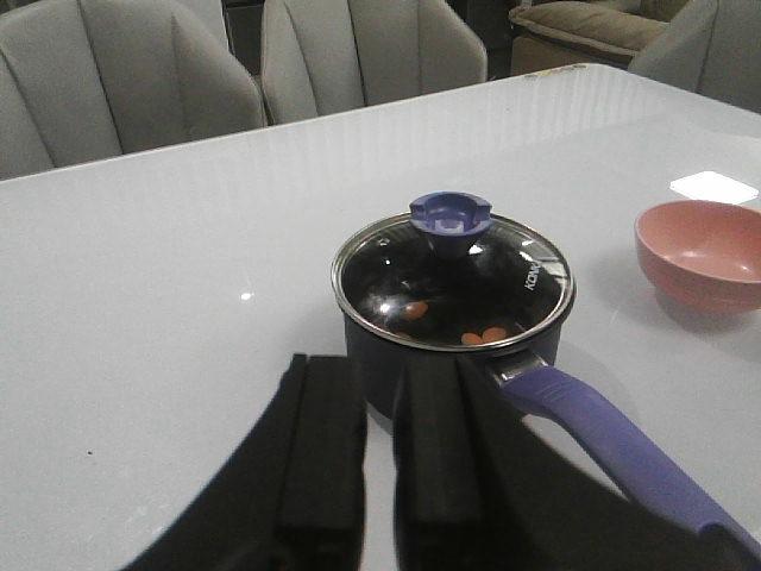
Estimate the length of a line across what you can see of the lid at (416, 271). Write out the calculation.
Actual size: about 17.0 cm
Edges: (332, 271), (570, 271)
Size in pixels = 570 - 332 = 238 px
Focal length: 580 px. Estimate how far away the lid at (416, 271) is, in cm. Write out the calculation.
Distance from the camera = focal length * actual size / size in pixels = 580 * 17.0 / 238 = 41.4 cm
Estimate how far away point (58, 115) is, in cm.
103.2
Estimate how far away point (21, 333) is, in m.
0.52
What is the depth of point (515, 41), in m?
1.99
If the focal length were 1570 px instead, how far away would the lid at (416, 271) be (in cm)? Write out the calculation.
Distance from the camera = focal length * actual size / size in pixels = 1570 * 17.0 / 238 = 112.1 cm
